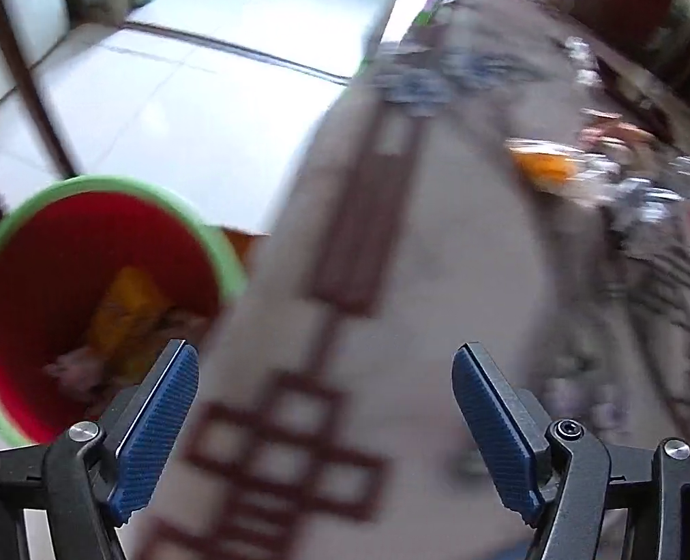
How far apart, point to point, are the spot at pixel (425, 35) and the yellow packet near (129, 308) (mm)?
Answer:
I get 422 mm.
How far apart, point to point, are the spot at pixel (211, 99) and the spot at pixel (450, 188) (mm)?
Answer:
I get 1177 mm.
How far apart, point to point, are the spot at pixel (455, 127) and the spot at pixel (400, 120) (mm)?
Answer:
I get 50 mm.
